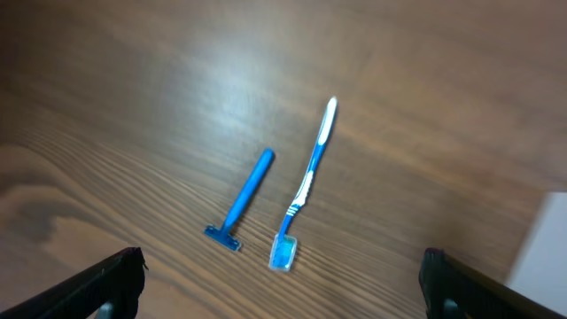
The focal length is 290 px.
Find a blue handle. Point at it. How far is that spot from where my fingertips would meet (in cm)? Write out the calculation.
Where the fingertips would meet: pixel (281, 262), depth ≈ 9.5 cm
Blue handle: pixel (262, 165), depth ≈ 30.2 cm
Forward = object depth - fingertip depth = 30.2 - 9.5 = 20.7 cm
Right of the fingertips ≈ -2.1 cm
Down from the fingertips ≈ -2.9 cm
Distance = √(forward² + right² + down²) = √(20.7² + (-2.1)² + (-2.9)²) = 21.0 cm
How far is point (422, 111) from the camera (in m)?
0.298
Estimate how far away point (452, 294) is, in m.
0.078
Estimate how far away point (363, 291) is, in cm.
29.6
